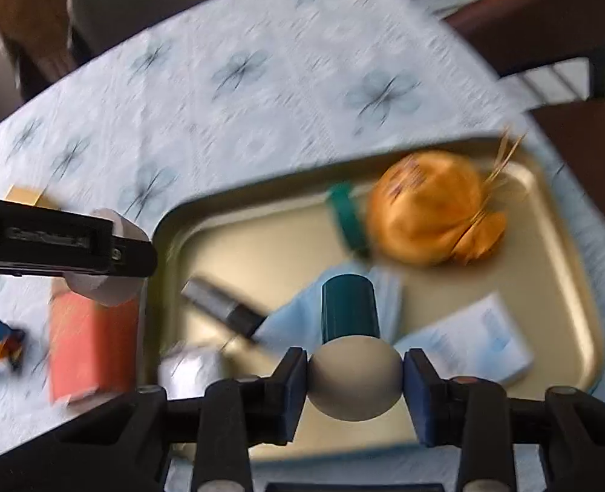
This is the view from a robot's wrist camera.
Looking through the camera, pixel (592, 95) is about 730 mm away.
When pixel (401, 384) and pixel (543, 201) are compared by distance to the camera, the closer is pixel (401, 384).
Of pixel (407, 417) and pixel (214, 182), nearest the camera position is pixel (407, 417).
